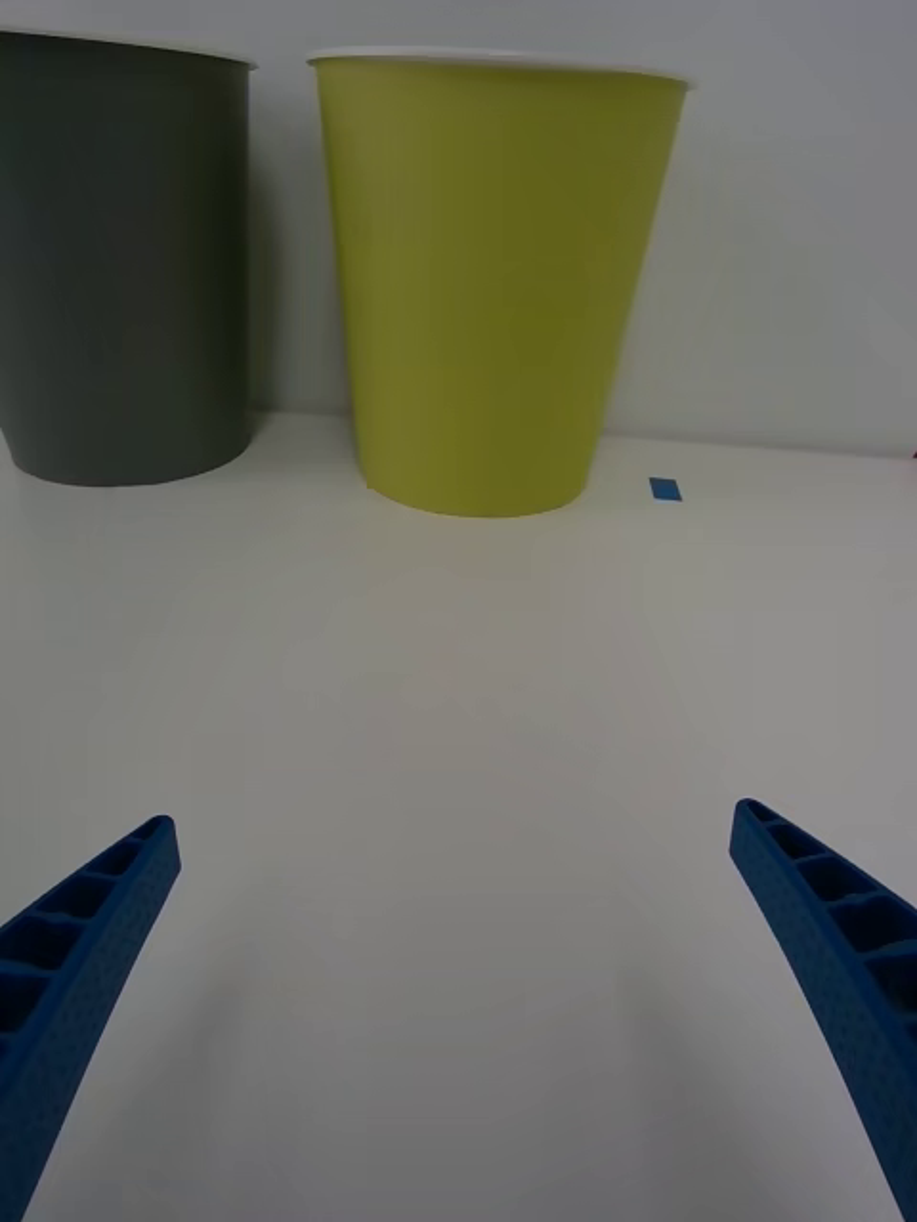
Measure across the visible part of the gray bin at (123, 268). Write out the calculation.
True size ≈ 22.8 cm
Edges: (127, 44), (127, 485)
Size in pixels = 485 - 44 = 441 px
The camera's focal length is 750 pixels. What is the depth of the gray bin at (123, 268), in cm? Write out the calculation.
Distance = focal length × true size / size in pixels = 750 × 22.8 / 441 = 38.8 cm
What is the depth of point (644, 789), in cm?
27.2
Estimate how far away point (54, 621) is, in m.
0.34
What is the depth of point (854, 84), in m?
0.47
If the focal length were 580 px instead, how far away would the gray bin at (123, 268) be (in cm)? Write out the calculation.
Distance = focal length × true size / size in pixels = 580 × 22.8 / 441 = 30.0 cm
